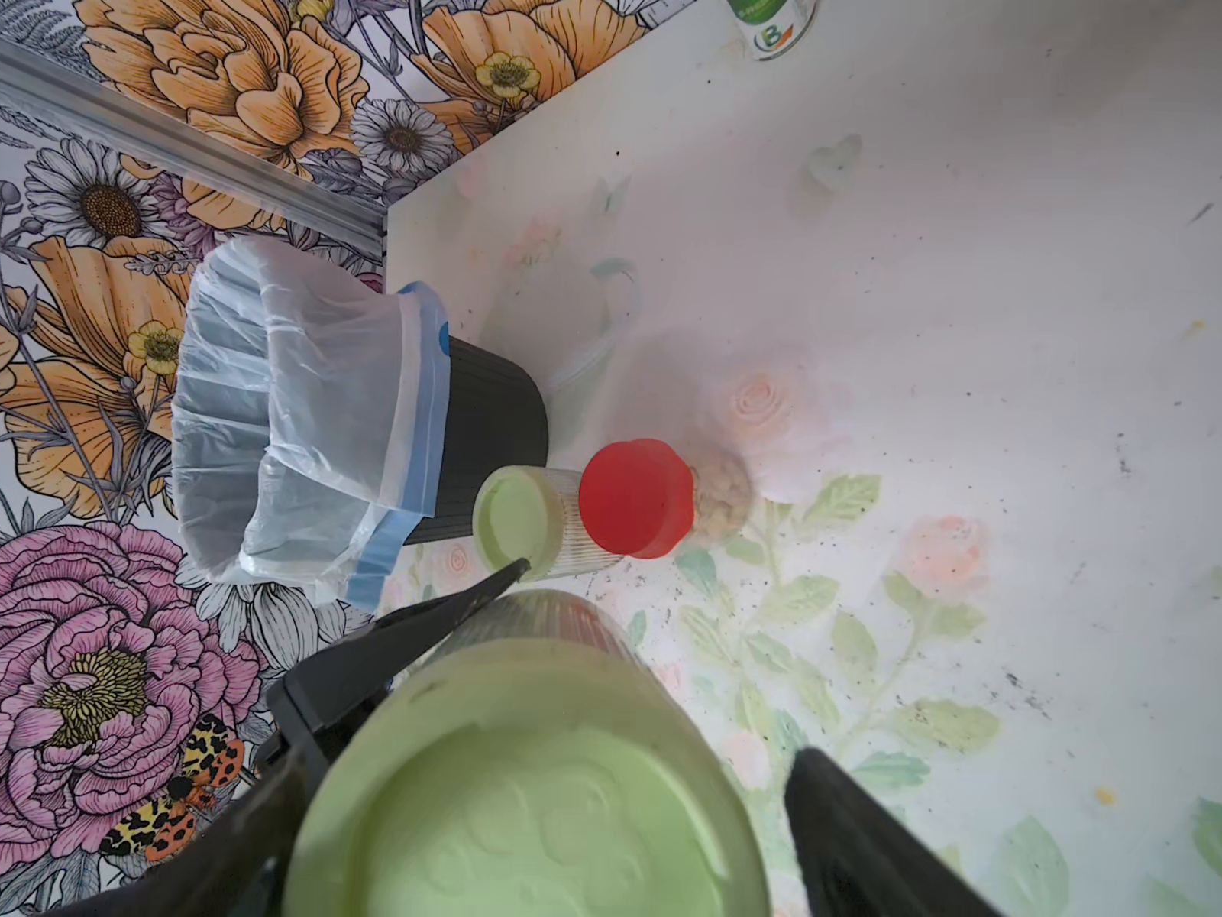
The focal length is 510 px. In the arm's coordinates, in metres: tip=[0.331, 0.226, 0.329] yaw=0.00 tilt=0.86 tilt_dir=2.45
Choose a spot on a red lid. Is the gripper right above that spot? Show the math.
Red lid: pixel (636, 488)
Where the gripper would land: (552, 772)
Gap right in the image: about -0.104 m, ignoring height (the point only appears right of the landing spot because of the viewpoint)
Gap up in the image: about 0.054 m
Image right, in the arm's axes = (cos(yaw), sin(yaw)) = (cos(0.00), sin(0.00)) = (1.000, 0.000)
Image up, in the arm's axes = (-sin(yaw), cos(yaw)) = (0.000, 1.000)
Move = gap right * image right + gap up * image up = -0.104 * (1.000, 0.000) + 0.054 * (0.000, 1.000) = (-0.104, 0.054) m
New position = tip + move = (0.331, 0.226) + (-0.104, 0.054) = (0.227, 0.280) m
Length of the move = sqrt((-0.104)^2 + 0.054^2) = 0.117 m
Lined up (within 0.02 m)? 0.117 >= 0.02, so no
